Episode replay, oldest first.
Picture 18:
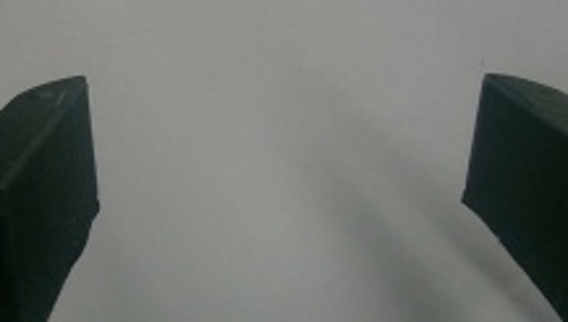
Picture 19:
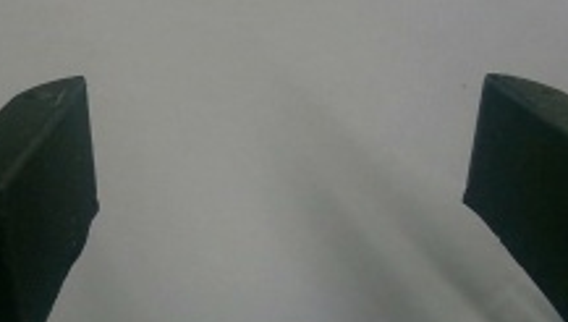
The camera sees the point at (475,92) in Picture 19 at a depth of 18cm.
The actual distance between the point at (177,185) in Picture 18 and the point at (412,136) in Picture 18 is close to 7cm.
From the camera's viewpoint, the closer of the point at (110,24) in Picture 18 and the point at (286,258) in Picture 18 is the point at (286,258) in Picture 18.
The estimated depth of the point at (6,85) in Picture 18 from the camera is 21cm.
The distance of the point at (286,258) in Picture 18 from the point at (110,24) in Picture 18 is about 12cm.
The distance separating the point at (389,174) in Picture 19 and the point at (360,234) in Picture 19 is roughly 2cm.
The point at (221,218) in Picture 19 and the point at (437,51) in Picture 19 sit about 9cm from each other.
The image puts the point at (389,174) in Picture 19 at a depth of 17cm.
